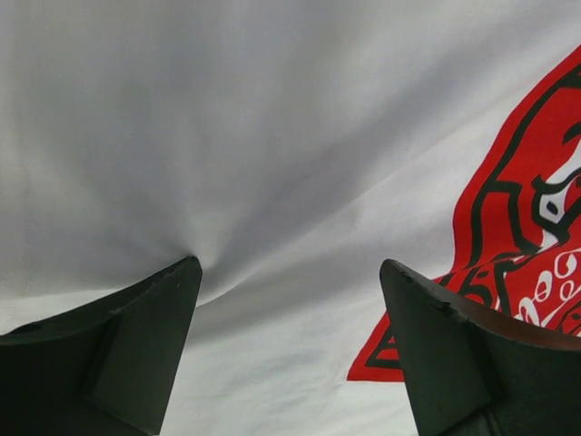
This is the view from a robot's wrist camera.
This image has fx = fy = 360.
How far forward of the tool tip is the white cloth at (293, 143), along the tool axis? Use mm. Digits only.
29
gripper axis vs the white cloth: inside 18 mm? (Y/N)
N
